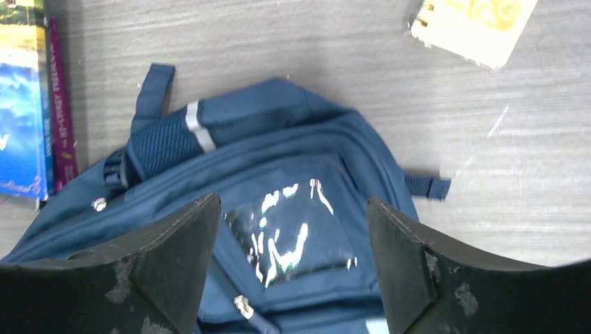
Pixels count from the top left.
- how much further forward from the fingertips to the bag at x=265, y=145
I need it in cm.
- Approx. 7.4 centimetres.
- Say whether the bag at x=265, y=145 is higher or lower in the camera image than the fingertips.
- Higher.
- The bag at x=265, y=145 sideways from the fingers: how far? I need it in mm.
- 21 millimetres left.
